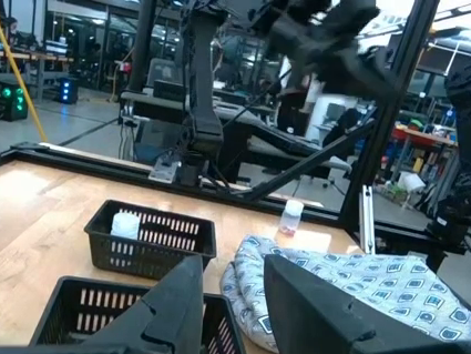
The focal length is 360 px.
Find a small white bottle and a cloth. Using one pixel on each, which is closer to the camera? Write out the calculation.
Small white bottle: at (290, 218), depth ~ 70.0 cm
Cloth: at (393, 283), depth ~ 47.0 cm
Compare the depths: 47.0 < 70.0
Answer: cloth
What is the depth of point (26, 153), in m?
0.76
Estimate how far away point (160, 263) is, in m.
0.44
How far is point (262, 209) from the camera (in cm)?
78.9
